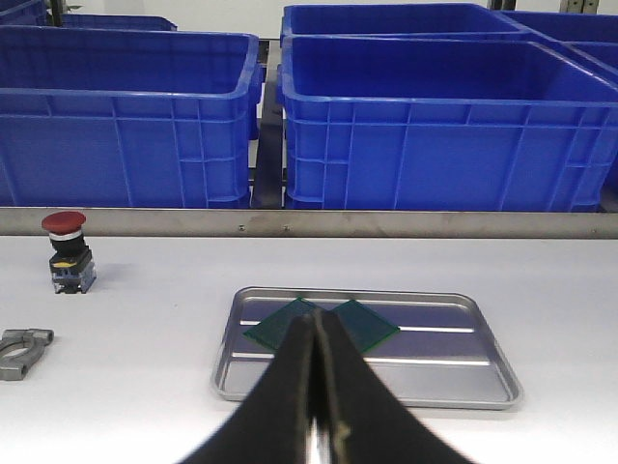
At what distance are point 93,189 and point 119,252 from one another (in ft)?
0.296

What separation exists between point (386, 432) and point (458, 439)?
0.306 metres

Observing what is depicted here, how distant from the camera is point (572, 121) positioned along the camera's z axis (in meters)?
0.549

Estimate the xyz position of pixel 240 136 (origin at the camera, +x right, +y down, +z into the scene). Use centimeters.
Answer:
(-7.8, -10.1, 57.0)

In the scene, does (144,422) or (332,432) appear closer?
(332,432)

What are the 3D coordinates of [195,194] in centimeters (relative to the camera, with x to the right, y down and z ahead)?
(-13.8, -3.3, 59.2)

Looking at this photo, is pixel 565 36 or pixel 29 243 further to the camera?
pixel 565 36

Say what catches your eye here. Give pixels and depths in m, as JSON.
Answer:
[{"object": "silvery tray", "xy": [435, 372], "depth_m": 0.387}]

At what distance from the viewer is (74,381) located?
14.59 inches

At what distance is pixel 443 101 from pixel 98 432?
45.6 centimetres

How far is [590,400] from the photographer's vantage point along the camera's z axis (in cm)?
36.8

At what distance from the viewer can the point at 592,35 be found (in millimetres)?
1061

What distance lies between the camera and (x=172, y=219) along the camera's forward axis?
597mm

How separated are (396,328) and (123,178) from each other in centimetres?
36.5

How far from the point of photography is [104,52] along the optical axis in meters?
0.780

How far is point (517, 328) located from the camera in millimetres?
448

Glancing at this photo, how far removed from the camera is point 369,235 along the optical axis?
2.033 feet
